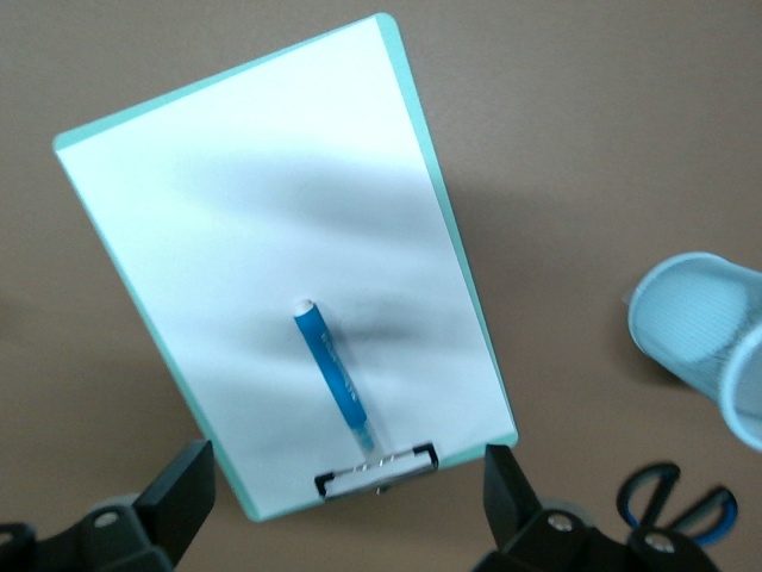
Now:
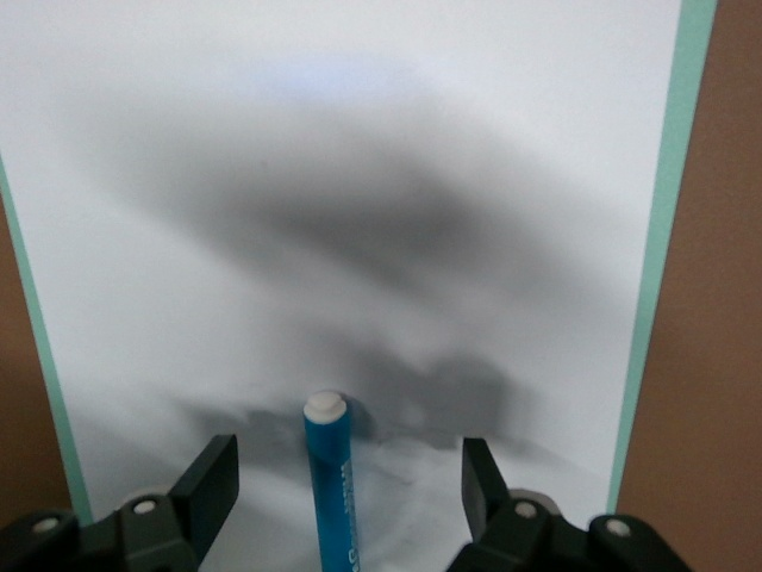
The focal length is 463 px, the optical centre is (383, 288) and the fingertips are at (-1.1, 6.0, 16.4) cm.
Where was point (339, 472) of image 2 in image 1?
[321, 339]
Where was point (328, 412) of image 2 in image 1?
[304, 310]
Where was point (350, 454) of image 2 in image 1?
[327, 329]
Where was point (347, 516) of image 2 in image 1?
[335, 363]
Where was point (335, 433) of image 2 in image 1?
[310, 319]
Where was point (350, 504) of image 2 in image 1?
[335, 355]
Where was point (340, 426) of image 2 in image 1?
[312, 315]
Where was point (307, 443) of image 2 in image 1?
[300, 330]
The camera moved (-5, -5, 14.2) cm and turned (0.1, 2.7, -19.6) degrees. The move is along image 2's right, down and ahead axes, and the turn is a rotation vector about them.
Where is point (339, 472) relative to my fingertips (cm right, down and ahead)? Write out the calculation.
In image 1: (321, 339)
Lens distortion: small
Without the rotation = (321, 339) rotated by (-0.1, -2.7, 19.6) degrees = (285, 313)
Disparity in y = 313 - 472 = -159 px
Pixels from centre = 313 - 288 = 25 px
Depth = (focal length * move down - pixels from centre * move ahead) / disparity = (463 * (-5) - 25 * 14.2) / (-159) = (-2315 - 355) / (-159) = -2670 / (-159) = 16.8 cm
Right of the camera = (x - centre x) * depth / focal length = (339 - 383) * 16.8 / 463 = -1.6 cm
Down from the camera = (y - centre y) * depth / focal length = (472 - 288) * 16.8 / 463 = 6.7 cm
Offset = (right, down, depth) - fingertips = (-1.6, 6.7, 16.8) - (-1.1, 6.0, 16.4) = (-0.5, 0.7, 0.4) cm
Would closing now pinch that exact spot? yes
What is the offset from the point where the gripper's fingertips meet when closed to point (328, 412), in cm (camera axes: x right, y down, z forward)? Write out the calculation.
In image 1: (304, 310)
Lens distortion: small
Without the rotation = (304, 310) rotated by (-0.1, -2.7, 19.6) degrees = (279, 279)
Disparity in y = 279 - 412 = -133 px
Pixels from centre = 279 - 288 = -9 px
Depth = (focal length * move down - pixels from centre * move ahead) / disparity = (463 * (-5) - (-9) * 14.2) / (-133) = (-2315 - (-127.8)) / (-133) = -2187.2 / (-133) = 16.4 cm
Right of the camera = (x - centre x) * depth / focal length = (328 - 383) * 16.4 / 463 = -1.9 cm
Down from the camera = (y - centre y) * depth / focal length = (412 - 288) * 16.4 / 463 = 4.4 cm
Offset = (right, down, depth) - fingertips = (-1.9, 4.4, 16.4) - (-1.1, 6.0, 16.4) = (-0.8, -1.6, 0.0) cm
Would closing now pinch that exact spot? maybe
